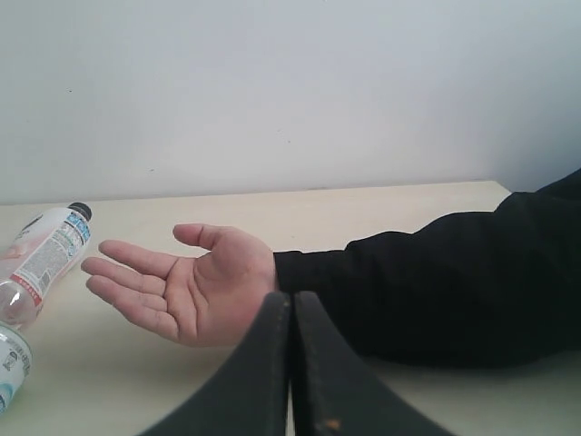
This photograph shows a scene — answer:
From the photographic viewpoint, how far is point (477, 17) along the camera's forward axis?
2.020ft

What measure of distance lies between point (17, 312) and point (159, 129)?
0.326 m

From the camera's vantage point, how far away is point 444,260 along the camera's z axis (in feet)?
1.032

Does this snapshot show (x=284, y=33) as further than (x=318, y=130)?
No

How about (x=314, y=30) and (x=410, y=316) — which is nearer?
(x=410, y=316)

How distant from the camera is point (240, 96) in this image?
63.9 centimetres

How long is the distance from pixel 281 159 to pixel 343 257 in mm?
387

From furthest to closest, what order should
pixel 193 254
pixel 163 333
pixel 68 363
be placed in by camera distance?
pixel 193 254 → pixel 68 363 → pixel 163 333

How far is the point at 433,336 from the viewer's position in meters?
0.316

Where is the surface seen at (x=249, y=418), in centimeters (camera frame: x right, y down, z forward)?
(-0.6, 3.1, 6.4)

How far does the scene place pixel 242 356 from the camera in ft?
0.276

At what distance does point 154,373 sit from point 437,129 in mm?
532

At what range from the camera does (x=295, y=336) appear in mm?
98

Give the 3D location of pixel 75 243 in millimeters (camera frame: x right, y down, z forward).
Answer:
(-238, 48, 502)

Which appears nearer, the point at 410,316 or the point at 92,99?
the point at 410,316

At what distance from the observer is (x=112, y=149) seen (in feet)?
2.173

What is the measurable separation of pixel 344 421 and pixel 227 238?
260 millimetres

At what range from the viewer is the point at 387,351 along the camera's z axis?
33.6 cm

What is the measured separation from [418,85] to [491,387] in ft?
1.413

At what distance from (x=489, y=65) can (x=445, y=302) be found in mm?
470

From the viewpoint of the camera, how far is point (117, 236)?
594mm

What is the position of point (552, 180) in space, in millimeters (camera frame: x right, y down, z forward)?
(448, -35, 770)

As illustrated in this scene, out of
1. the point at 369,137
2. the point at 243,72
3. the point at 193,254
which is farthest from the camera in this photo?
the point at 369,137
